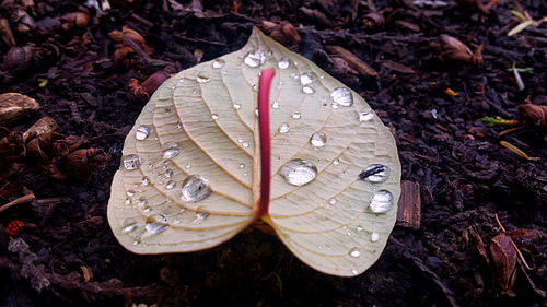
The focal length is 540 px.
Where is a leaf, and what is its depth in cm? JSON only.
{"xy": [229, 154], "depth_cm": 10.6}
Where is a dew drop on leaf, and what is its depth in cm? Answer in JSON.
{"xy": [299, 172], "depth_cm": 10.5}
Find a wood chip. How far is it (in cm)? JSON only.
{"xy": [409, 205], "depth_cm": 11.6}
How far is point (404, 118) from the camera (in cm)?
13.8
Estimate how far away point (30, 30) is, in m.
0.148
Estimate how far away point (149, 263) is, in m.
0.105
